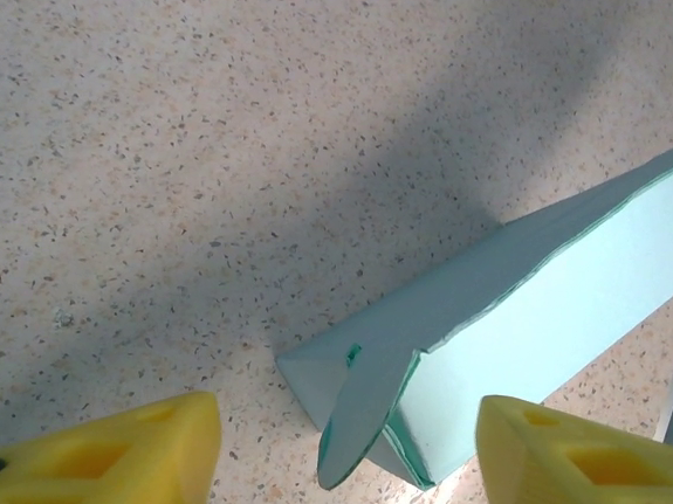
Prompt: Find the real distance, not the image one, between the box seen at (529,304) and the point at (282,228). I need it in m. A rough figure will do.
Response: 0.13

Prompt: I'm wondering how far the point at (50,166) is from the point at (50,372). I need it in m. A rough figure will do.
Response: 0.10

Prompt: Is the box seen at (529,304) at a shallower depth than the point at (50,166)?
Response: Yes.

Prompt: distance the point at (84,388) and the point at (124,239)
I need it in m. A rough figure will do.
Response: 0.07

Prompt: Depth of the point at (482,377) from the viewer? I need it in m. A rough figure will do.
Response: 0.13

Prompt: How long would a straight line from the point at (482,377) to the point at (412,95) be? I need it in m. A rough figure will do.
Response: 0.20

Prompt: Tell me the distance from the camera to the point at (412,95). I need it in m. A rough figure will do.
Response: 0.28

